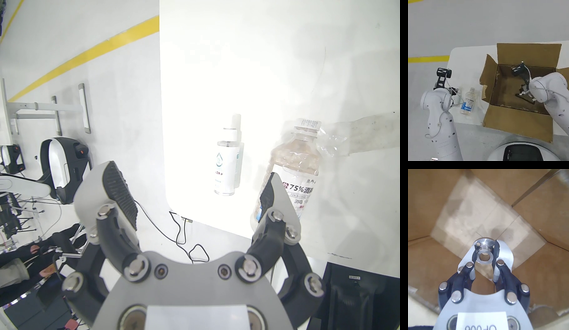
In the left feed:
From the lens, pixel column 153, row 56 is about one thousand eighteen millimetres away.
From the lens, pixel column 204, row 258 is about one thousand one hundred eighty-four millimetres away.
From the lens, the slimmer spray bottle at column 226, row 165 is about two hundred fifty-two millimetres away.
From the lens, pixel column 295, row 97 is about two hundred fourteen millimetres away.
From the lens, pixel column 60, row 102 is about one thousand six hundred seventy-nine millimetres away.
